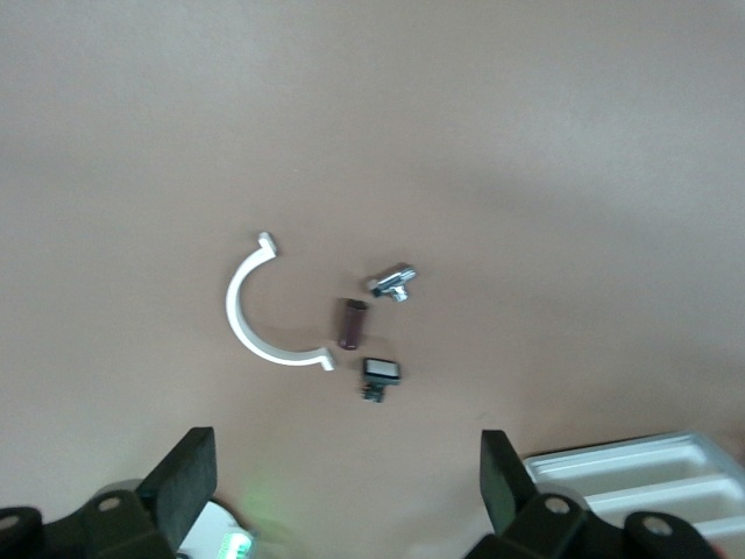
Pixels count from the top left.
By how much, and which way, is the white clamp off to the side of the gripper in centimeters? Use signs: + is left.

15.5

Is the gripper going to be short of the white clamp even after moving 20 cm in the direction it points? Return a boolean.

True

